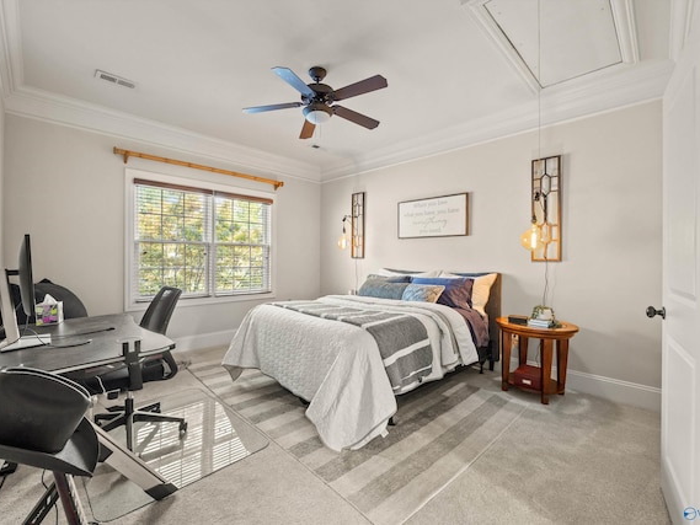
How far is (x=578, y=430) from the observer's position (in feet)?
7.85

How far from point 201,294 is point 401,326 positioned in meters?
2.91

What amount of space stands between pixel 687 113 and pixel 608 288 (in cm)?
201

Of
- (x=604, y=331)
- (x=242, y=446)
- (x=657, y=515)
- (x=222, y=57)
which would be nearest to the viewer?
(x=657, y=515)

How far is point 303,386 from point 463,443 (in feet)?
3.79

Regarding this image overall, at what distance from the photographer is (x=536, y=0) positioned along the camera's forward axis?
6.77 feet

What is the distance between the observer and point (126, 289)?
3643 millimetres

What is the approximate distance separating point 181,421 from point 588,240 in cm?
366

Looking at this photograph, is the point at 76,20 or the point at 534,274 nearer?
the point at 76,20

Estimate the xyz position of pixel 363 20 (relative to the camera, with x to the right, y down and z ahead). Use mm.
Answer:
(84, -1576, 2174)

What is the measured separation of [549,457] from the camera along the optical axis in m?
2.06

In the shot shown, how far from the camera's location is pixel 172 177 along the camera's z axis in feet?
13.1

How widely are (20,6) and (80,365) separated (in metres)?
2.29

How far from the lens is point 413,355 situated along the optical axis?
2546 millimetres

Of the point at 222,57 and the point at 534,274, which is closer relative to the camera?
the point at 222,57

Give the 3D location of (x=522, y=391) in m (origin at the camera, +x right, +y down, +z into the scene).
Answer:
(1.54, 1.16, 3.05)

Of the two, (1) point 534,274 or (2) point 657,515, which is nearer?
(2) point 657,515

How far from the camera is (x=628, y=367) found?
290 centimetres

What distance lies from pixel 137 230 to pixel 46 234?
80cm

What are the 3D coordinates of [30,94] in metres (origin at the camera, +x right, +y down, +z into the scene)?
(-2.97, -1.56, 3.00)

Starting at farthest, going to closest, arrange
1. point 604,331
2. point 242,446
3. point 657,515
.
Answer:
point 604,331
point 242,446
point 657,515

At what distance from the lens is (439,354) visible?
9.34 ft

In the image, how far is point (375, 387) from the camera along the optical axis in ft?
7.15
